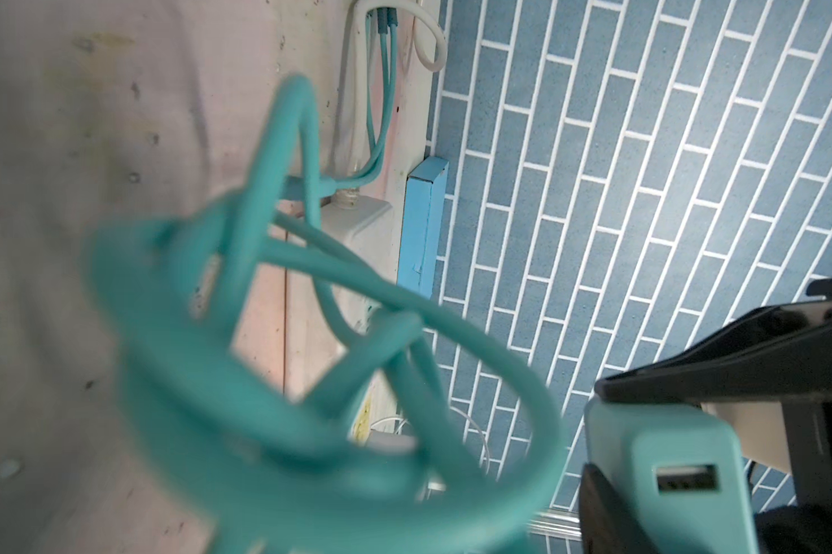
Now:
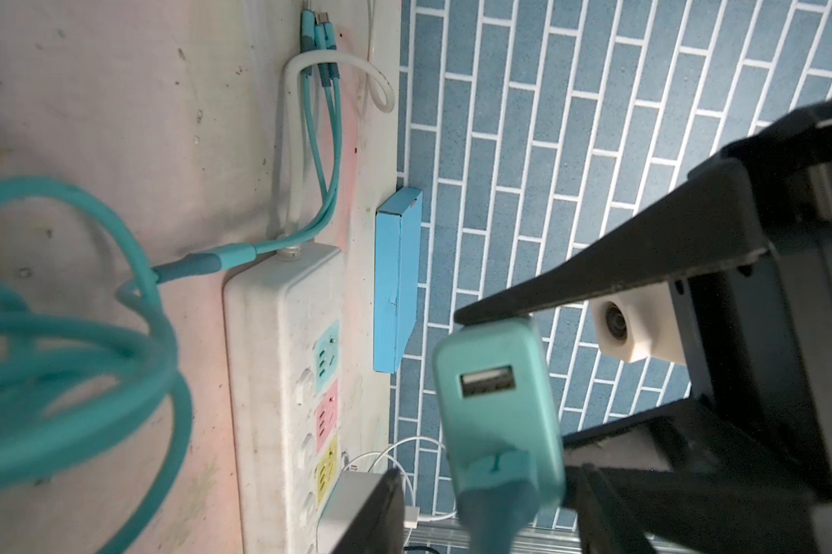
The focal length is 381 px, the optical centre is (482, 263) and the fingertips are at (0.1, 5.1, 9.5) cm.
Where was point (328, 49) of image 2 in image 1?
out of view
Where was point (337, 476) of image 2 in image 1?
[368, 434]
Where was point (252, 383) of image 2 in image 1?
[309, 328]
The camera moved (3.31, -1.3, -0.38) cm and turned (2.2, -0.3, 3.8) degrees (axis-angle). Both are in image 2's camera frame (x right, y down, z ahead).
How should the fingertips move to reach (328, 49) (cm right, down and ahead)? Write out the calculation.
Match in image 1: out of view, so can't triangulate
Depth ~ 23.4 cm
Right of the camera ~ -9.5 cm
Down from the camera ~ -12.3 cm
From the fingertips = (right, down, depth) - fingertips = (-9.5, -12.3, 23.4) - (0.1, 5.1, 9.5) = (-9.6, -17.4, 13.9) cm
Between the fingers? no
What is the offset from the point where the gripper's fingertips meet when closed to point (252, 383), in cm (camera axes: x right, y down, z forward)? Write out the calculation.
Match in image 1: (309, 328)
Lens distortion: small
With the camera's turn undone = (309, 328) rotated by (-2.2, 0.3, -3.8) degrees = (315, 354)
Disparity in x = 315 - 252 = 63 px
Pixels from centre = 315 - 482 = -167 px
Depth = (focal length * move right - pixels from centre * move ahead) / disparity = (381 * 3.31 - (-167) * (-0.38)) / 63 = (1261.11 - 63.46) / 63 = 1197.65 / 63 = 19.0 cm
Right of the camera ~ -11.5 cm
Down from the camera ~ 5.6 cm
From the fingertips = (right, down, depth) - fingertips = (-11.5, 5.6, 19.0) - (0.1, 5.1, 9.5) = (-11.6, 0.5, 9.5) cm
Between the fingers? no
